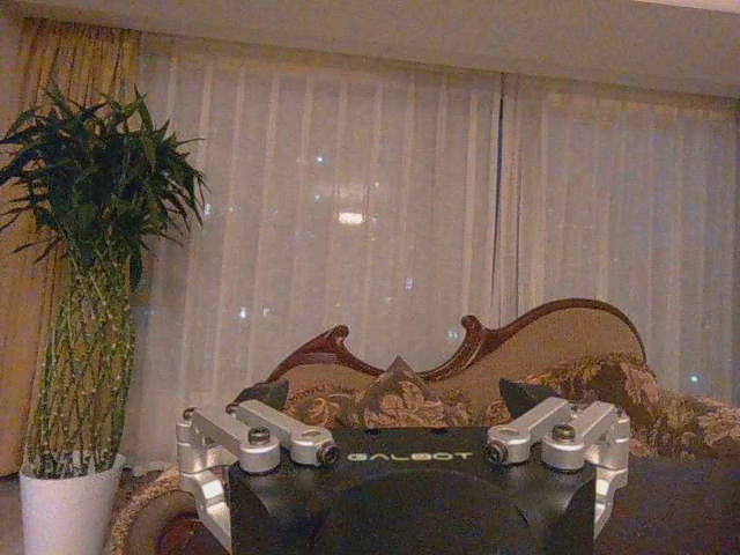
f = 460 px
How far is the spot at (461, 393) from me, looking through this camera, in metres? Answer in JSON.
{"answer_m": 1.814}
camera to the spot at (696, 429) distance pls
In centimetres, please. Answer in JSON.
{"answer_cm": 156.2}
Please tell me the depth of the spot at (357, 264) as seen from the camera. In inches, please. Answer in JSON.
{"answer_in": 101.0}
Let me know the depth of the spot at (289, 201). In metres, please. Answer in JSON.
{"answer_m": 2.547}
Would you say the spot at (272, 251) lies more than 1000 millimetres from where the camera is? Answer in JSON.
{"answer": true}
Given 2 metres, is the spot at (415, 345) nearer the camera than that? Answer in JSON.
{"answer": false}
